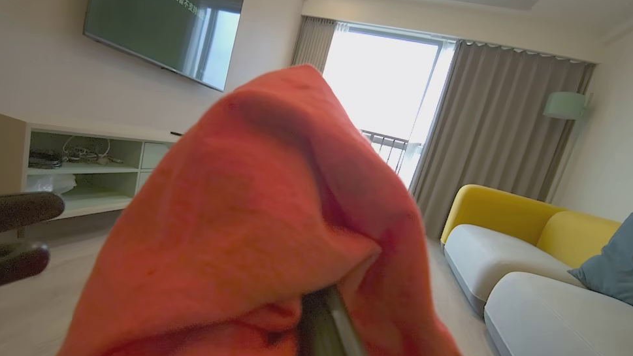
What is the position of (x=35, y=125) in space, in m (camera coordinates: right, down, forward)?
(-0.944, -0.179, 0.984)

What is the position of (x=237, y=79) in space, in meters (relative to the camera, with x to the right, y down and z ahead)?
(-0.656, -0.819, 2.649)

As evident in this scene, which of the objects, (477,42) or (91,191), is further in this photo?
(477,42)

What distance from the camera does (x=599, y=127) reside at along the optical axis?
9.057ft

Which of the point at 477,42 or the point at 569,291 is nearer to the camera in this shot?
the point at 569,291

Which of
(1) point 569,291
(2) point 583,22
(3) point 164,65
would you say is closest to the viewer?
(1) point 569,291

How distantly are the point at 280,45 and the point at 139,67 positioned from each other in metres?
1.877

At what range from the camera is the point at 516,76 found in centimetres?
323.2

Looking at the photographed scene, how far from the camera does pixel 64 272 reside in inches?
41.77

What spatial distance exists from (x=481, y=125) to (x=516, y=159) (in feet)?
1.449

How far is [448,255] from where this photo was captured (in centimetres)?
246.2

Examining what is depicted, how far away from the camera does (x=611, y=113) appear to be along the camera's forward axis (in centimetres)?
264.5

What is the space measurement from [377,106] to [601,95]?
6.114 ft

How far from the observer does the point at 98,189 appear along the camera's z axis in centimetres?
141.8

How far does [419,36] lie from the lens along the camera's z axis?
3.480 metres

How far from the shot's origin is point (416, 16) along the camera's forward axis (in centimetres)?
335.5

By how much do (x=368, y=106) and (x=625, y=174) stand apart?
85.23 inches

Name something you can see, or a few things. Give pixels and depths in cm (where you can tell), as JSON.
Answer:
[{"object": "red garment", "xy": [254, 237]}, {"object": "wall television", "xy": [162, 22], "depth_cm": 167.0}]
